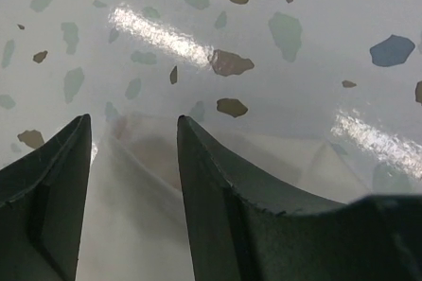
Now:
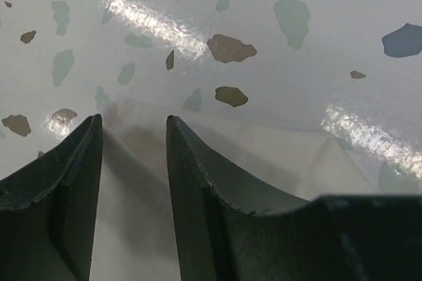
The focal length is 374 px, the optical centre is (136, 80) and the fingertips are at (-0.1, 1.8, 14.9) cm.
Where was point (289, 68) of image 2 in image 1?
[284, 79]
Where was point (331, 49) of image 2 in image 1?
[323, 61]
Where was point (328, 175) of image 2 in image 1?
[326, 179]
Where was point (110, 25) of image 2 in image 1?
[116, 43]
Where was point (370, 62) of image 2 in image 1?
[360, 72]
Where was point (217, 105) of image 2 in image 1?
[218, 116]
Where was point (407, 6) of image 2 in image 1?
[391, 18]
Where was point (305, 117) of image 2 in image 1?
[301, 125]
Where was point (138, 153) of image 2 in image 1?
[147, 164]
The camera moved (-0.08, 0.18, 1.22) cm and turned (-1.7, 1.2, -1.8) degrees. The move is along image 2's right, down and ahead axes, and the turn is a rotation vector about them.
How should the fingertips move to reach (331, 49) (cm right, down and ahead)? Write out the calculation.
Same point in image 1: (323, 61)
Lens distortion: small
Corrected for the turn = (323, 61) rotated by (1.7, -1.2, 1.8) degrees = (314, 56)
Disparity in x = 314 - 331 = -17 px
Pixels from centre = 314 - 136 = 178 px
Depth = (focal length · move right - pixels from centre · move ahead) / disparity = (374 · (-0.08) - 178 · 1.22) / (-17) = (-29.92 - 217.16) / (-17) = -247.08 / (-17) = 14.5 cm
Right of the camera = (x - centre x) · depth / focal length = (331 - 136) · 14.5 / 374 = 7.6 cm
Down from the camera = (y - centre y) · depth / focal length = (49 - 80) · 14.5 / 374 = -1.2 cm
From the fingertips = (right, down, depth) - fingertips = (7.6, -1.2, 14.5) - (-0.1, 1.8, 14.9) = (7.7, -3.0, -0.4) cm
Would closing now pinch that exact spot? no
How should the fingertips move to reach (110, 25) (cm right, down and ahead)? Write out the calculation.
Same point in image 1: (116, 43)
Lens distortion: small
Corrected for the turn = (116, 43) rotated by (1.7, -1.2, 1.8) degrees = (109, 31)
Disparity in y = 31 - 25 = 6 px, too small to triangulate
Depth ≈ 18.4 cm
Right of the camera = (x - centre x) · depth / focal length = (110 - 136) · 18.4 / 374 = -1.3 cm
Down from the camera = (y - centre y) · depth / focal length = (25 - 80) · 18.4 / 374 = -2.7 cm
From the fingertips = (right, down, depth) - fingertips = (-1.3, -2.7, 18.4) - (-0.1, 1.8, 14.9) = (-1.2, -4.5, 3.5) cm
Would closing now pinch that exact spot? no
